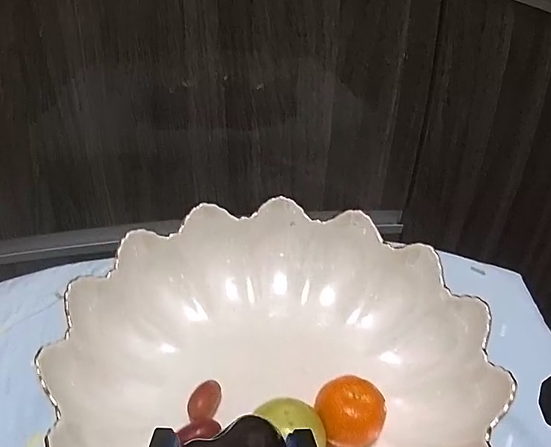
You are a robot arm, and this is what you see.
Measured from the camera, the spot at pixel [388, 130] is 53.9 centimetres away.
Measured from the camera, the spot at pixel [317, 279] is 36.4 centimetres away.
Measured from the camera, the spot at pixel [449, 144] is 56.1 centimetres away.
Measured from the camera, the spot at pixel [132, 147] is 49.7 centimetres away.
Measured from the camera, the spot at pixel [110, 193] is 52.3 centimetres away.
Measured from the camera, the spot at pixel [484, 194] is 61.2 centimetres away.
